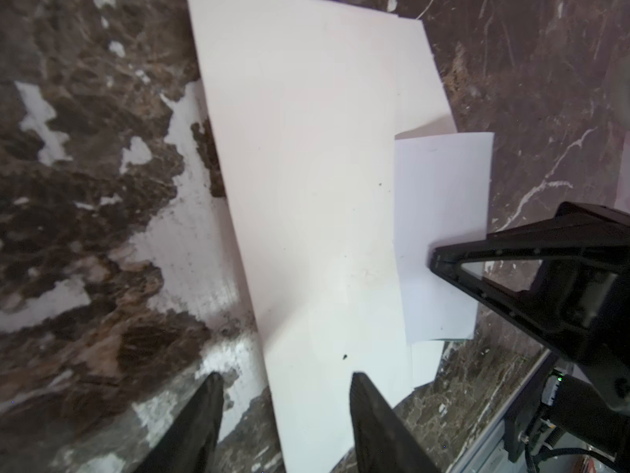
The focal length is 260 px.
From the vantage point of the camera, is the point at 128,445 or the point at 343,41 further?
the point at 343,41

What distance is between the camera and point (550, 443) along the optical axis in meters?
0.406

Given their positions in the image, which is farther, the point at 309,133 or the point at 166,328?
the point at 309,133

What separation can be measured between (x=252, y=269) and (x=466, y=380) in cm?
24.2

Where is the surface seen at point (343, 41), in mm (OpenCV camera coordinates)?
(12, -83, 122)

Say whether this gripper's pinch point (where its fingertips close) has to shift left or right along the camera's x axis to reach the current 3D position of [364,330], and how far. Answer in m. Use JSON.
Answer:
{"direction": "right", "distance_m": 0.039}

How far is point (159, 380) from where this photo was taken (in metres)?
0.095

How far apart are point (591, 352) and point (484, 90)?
15.8 centimetres

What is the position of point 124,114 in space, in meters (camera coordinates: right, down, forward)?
(-0.060, -0.036, 0.077)

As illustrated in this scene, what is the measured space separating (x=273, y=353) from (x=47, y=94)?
12.0 cm

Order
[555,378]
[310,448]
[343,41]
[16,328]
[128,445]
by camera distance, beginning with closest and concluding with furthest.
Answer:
[16,328]
[128,445]
[343,41]
[310,448]
[555,378]

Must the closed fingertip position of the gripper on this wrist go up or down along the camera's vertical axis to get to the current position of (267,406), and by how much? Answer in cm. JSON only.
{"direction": "down", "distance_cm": 2.7}

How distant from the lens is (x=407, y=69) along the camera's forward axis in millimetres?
150

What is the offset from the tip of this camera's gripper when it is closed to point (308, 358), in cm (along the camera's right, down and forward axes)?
(0.7, 0.9, 4.4)

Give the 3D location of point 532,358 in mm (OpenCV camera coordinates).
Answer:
(263, 139, 357)

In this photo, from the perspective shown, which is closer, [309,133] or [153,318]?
[153,318]

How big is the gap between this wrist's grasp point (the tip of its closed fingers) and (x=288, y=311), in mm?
37

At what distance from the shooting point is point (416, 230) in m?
0.166

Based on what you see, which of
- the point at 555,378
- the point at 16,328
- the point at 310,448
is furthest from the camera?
the point at 555,378

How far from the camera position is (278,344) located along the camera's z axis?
0.126 m

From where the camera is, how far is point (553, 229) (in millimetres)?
153

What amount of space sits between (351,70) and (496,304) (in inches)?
5.70

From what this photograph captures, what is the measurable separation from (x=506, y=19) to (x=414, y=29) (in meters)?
0.104

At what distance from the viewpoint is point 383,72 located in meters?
0.139

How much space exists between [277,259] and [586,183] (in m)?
0.442

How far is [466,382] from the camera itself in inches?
10.17

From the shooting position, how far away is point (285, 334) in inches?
5.00
